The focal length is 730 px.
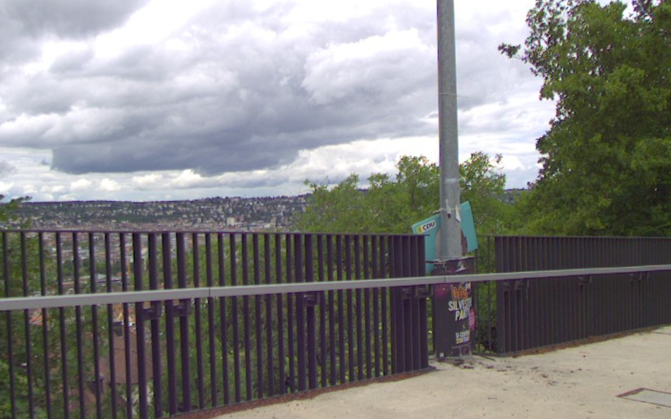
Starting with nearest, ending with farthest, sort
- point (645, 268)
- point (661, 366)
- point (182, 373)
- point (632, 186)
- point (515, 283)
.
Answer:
point (661, 366), point (515, 283), point (645, 268), point (632, 186), point (182, 373)

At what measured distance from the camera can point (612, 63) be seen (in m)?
15.4

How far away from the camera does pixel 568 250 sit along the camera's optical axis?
9.32 meters

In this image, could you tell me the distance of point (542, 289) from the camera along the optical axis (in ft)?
29.1

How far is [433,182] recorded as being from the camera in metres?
38.4

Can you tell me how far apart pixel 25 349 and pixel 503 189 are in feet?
98.9

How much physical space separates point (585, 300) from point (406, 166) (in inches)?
1080

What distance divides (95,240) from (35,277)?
7.39 meters

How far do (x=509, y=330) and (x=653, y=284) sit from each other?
3971 millimetres

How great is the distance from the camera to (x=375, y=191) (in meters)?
36.3

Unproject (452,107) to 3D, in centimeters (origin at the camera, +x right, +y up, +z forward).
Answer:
(120, 102, 777)

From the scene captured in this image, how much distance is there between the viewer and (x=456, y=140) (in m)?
7.77

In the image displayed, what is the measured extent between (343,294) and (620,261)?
18.2ft

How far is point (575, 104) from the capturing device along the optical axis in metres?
14.2

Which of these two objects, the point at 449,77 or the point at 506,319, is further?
the point at 506,319

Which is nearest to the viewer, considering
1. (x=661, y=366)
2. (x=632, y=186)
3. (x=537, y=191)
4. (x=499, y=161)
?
(x=661, y=366)

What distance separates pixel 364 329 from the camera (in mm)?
6577

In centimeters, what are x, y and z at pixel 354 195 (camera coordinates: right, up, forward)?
(79, 61, 3458)

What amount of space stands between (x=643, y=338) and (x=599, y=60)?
7811 mm

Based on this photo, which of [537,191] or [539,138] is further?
[537,191]

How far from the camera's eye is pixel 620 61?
587 inches

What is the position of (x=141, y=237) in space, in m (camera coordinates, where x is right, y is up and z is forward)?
(-1.33, -0.18, 4.86)

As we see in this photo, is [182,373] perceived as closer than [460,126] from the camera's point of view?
No
